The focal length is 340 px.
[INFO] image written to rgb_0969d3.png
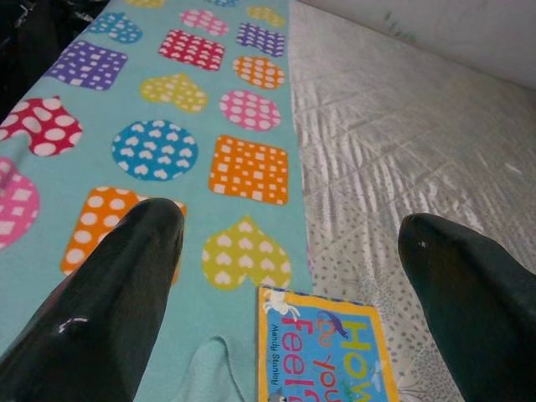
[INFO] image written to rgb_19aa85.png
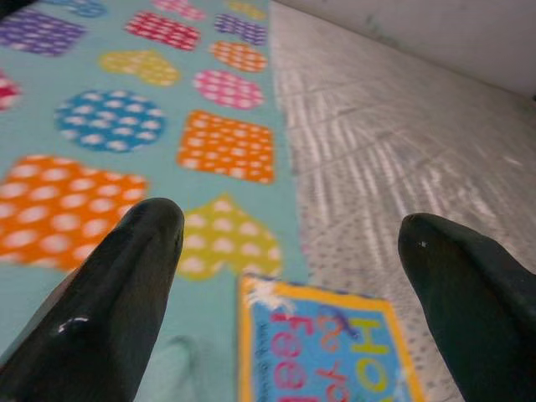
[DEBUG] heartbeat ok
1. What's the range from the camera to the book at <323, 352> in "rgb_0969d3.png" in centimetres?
41.9 centimeters.
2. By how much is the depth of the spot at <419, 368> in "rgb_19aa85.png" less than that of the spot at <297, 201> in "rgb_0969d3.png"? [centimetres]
22.8 centimeters.
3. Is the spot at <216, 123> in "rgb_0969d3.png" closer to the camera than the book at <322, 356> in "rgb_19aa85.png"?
Nope.
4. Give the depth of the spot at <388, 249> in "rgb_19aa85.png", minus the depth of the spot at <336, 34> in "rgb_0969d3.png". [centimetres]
-67.3 centimeters.
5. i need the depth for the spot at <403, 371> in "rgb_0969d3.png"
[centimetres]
44.8 centimeters.
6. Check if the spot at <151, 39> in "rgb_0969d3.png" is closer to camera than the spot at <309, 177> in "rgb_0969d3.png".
Nope.
